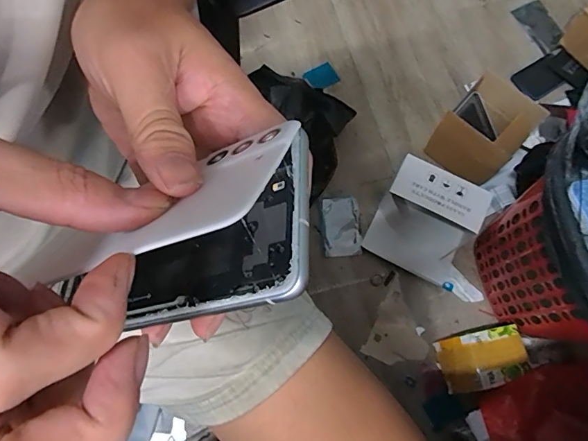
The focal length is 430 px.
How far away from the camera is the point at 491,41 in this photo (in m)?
1.078

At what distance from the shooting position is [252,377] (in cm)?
33.0

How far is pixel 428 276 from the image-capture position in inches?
34.84

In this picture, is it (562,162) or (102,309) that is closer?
(102,309)

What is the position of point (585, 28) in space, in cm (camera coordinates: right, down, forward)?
(67.2, -44.2, 99.8)

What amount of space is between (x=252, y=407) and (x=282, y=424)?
0.026 m

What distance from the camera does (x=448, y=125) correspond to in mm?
861

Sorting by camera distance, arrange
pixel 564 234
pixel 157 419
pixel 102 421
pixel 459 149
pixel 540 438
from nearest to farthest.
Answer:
pixel 102 421 → pixel 564 234 → pixel 540 438 → pixel 157 419 → pixel 459 149

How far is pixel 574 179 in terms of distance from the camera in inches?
22.64

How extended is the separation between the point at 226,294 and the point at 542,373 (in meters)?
0.778

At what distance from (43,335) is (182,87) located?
118 millimetres

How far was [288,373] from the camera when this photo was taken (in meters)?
0.331

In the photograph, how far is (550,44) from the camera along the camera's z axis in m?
1.061

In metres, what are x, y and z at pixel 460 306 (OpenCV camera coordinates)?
(0.334, 0.172, 0.867)

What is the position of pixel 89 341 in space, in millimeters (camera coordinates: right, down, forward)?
(-57, 34, 121)

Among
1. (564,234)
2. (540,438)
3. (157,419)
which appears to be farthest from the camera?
(157,419)

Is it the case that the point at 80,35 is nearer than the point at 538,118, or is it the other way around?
the point at 80,35

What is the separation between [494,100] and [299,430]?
2.659ft

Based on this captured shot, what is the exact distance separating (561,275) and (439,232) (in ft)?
1.091

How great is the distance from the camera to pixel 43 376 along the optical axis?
0.113 m

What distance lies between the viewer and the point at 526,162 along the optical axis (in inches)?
34.30

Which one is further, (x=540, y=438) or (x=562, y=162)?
(x=540, y=438)

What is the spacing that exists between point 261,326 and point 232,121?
195 millimetres
